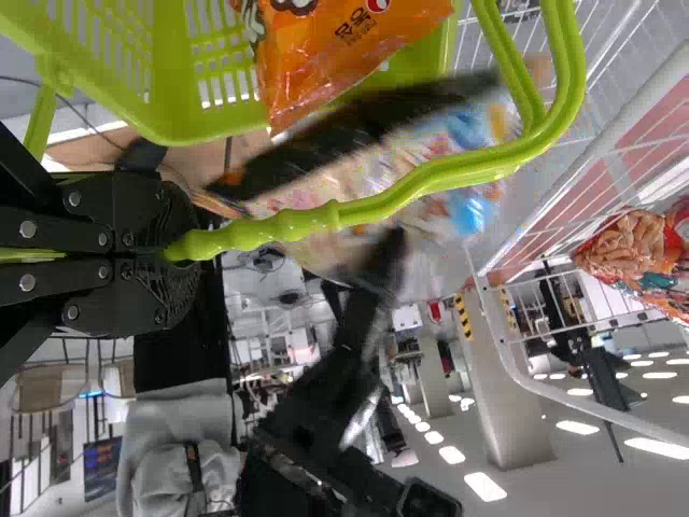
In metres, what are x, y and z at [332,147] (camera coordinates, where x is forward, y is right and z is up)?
(0.251, -0.007, 0.064)

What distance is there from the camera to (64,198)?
0.425 ft

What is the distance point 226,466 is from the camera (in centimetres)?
136.8

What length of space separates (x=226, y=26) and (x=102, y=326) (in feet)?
1.009

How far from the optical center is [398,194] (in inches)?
6.95

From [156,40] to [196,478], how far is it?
135.9 centimetres

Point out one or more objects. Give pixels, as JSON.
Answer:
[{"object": "orange snack bag", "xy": [339, 54]}]

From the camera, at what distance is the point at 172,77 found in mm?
353

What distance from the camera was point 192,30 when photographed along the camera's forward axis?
359mm

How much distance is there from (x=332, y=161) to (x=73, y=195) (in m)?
0.148

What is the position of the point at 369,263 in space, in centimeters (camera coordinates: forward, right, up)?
(28.1, 1.7, -0.6)

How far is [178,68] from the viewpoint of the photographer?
35.5 cm

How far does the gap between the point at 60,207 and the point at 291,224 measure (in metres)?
0.079

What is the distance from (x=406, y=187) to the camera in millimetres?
177

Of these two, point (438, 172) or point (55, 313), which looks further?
point (438, 172)

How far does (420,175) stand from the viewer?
17.7 cm
